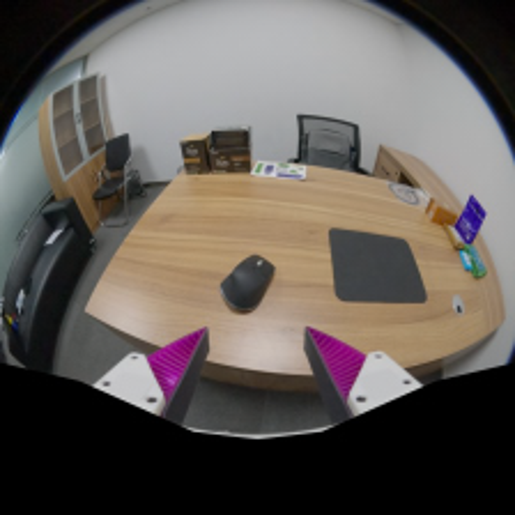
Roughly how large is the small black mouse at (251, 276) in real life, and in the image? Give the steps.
Real span ≈ 10.7 cm
Edges: (231, 307), (263, 259)
Apparent span = √((263 − 231)² + (307 − 259)²) = 58 px
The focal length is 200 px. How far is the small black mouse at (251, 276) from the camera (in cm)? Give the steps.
Distance from the camera = focal length × real span ÷ apparent span = 200 × 10.7 ÷ 58 = 36.9 cm
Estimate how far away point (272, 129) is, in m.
1.56
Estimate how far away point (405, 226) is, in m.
0.51
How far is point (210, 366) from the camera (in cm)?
32.1
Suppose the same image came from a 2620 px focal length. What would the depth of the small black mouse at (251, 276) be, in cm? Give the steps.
Distance from the camera = focal length × real span ÷ apparent span = 2620 × 10.7 ÷ 58 = 483.3 cm
